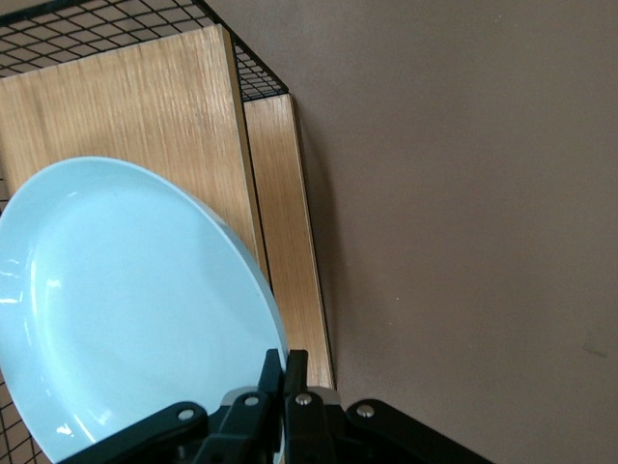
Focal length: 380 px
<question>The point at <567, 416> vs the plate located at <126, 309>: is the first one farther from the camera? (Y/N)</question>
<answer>Y</answer>
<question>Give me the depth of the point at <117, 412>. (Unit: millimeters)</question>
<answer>Estimated at 201 mm.</answer>
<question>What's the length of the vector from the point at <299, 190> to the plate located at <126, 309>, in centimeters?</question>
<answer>~18.2 cm</answer>
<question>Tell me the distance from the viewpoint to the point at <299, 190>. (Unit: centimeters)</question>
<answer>Around 33.2 cm.</answer>
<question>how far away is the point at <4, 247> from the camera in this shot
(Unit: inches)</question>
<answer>7.3 in.</answer>
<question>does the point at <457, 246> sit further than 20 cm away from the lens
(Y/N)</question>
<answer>Y</answer>
